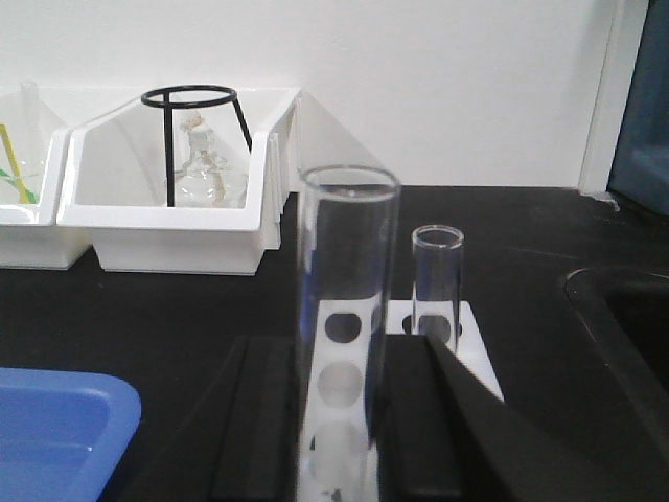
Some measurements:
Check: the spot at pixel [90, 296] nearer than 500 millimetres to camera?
yes
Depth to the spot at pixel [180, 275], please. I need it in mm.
approx. 428 millimetres
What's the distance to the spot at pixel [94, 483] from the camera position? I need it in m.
approx. 0.216 metres
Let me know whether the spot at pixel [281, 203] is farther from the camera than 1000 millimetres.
no
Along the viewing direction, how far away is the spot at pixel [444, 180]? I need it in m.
approx. 0.603 metres
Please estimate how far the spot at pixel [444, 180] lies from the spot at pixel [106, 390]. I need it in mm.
approx. 442 millimetres
